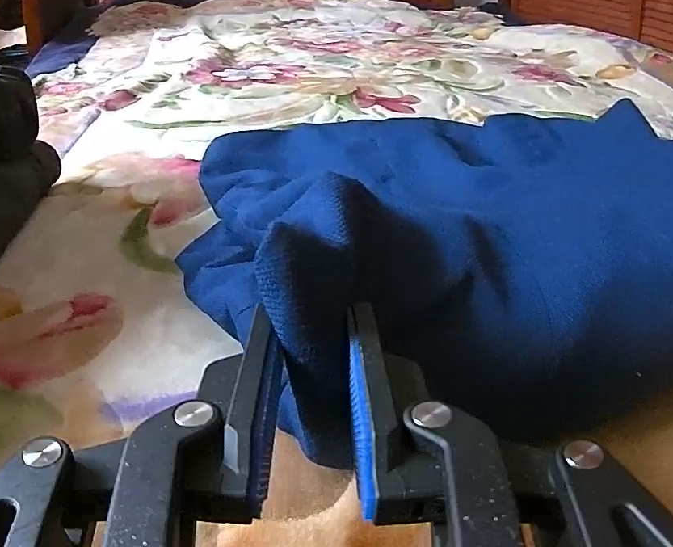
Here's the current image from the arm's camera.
The spot at 169,240 has a depth from the camera of 30.1 centimeters.
The camera sees the spot at 191,313 at a depth of 23.8 centimeters.
Along the camera's viewing axis, the spot at 271,136 is 36.8 centimeters out.
The scene depth at the spot at 53,271 is 26.1 centimeters.
The spot at 97,161 appears at a camera distance of 41.0 centimeters.
